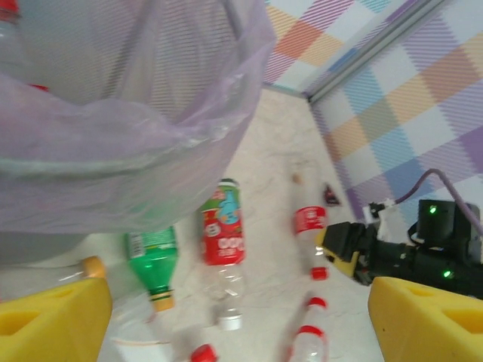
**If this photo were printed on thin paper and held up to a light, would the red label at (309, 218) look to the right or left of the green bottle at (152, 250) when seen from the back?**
left

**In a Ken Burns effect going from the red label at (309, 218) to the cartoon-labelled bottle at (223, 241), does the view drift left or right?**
left

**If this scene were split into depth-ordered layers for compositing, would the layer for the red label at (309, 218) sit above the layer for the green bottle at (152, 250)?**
no

